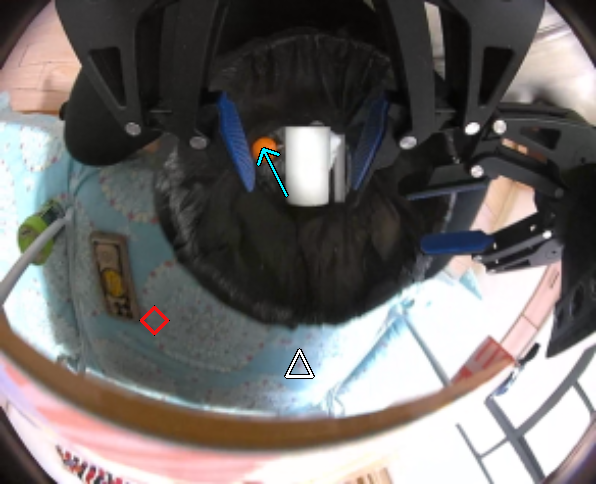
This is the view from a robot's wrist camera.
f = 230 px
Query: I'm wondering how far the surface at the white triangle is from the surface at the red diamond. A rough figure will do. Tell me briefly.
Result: Just about 29 cm.
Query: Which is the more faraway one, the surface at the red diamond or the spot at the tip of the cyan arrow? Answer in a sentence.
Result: The surface at the red diamond is the farther one.
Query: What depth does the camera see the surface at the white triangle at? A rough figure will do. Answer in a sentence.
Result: I'd estimate 42 cm.
